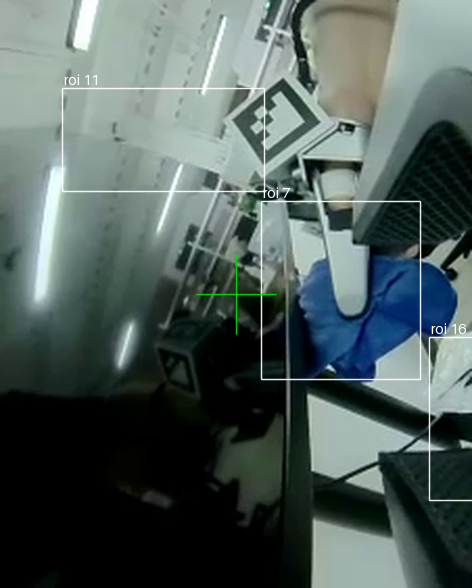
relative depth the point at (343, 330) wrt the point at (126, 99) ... -3.0 metres
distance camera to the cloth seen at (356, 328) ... 0.2 metres
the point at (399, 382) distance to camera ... 1.0 metres
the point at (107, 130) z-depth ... 3.1 metres
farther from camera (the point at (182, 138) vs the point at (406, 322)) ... The point at (182, 138)
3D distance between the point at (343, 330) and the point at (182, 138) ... 3.6 metres
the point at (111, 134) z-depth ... 3.2 metres
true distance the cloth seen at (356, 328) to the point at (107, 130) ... 3.7 metres
